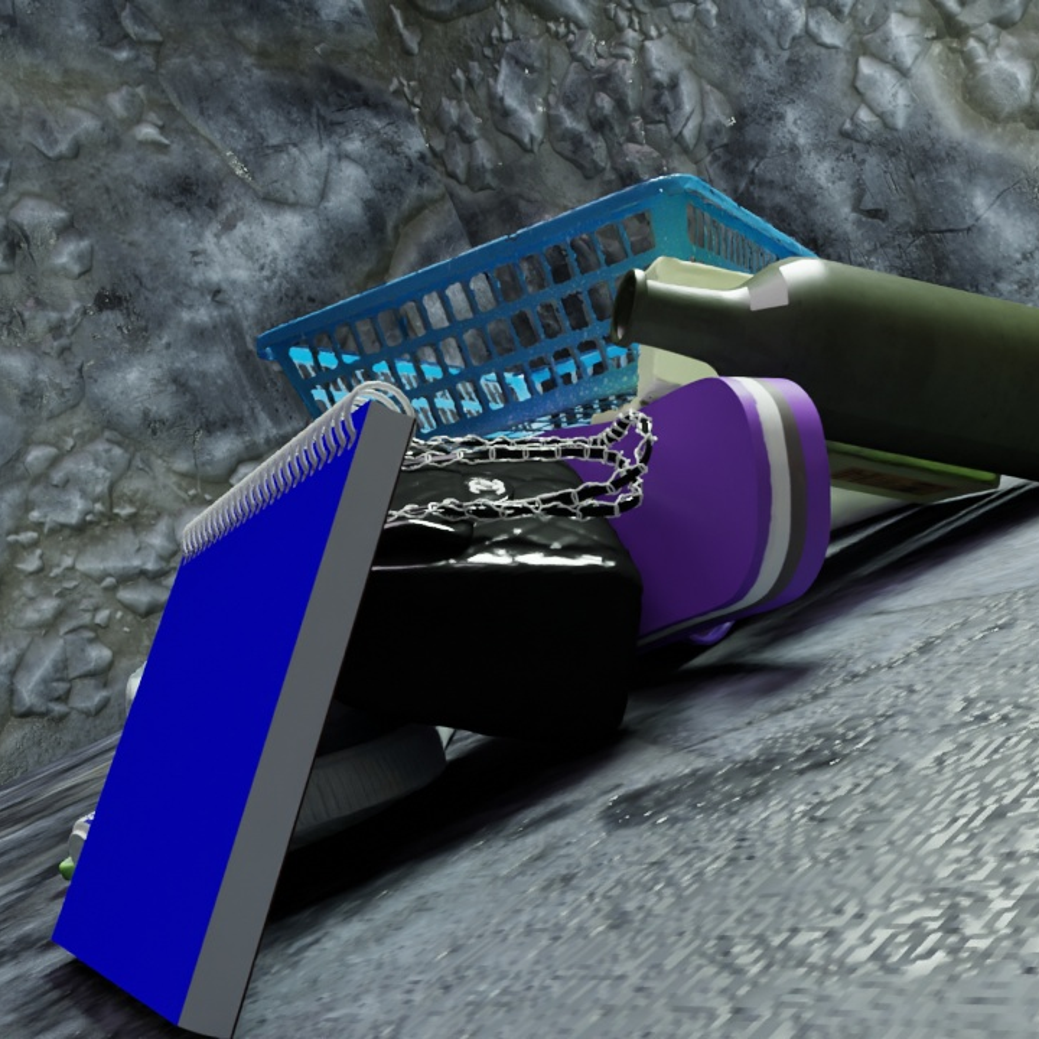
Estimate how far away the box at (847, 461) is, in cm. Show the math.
Edges: (629, 274), (998, 484)
Real size across the line of sight ≈ 19.9 cm
Size in pixels = √((998 - 629)² + (484 - 274)²) = 425 px
Focal length ≈ 1320 px
Distance = focal length · real size / size in pixels = 1320 · 19.9 / 425 = 61.8 cm
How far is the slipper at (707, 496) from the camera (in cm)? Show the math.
Edges: (701, 380), (701, 637)
Real size across the line of sight ≈ 11.0 cm
Size in pixels = 637 - 380 = 257 px
Distance = focal length · real size / size in pixels = 1320 · 11.0 / 257 = 56.5 cm
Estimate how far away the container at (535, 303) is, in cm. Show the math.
Edges: (311, 413), (776, 228)
Real size across the line of sight ≈ 30.7 cm
Size in pixels = √((776 - 311)² + (413 - 228)²) = 500 px
Distance = focal length · real size / size in pixels = 1320 · 30.7 / 500 = 81.0 cm
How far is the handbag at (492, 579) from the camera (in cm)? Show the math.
Edges: (492, 438), (492, 737)
Real size across the line of sight ≈ 11.2 cm
Size in pixels = 737 - 438 = 299 px
Distance = focal length · real size / size in pixels = 1320 · 11.2 / 299 = 49.4 cm
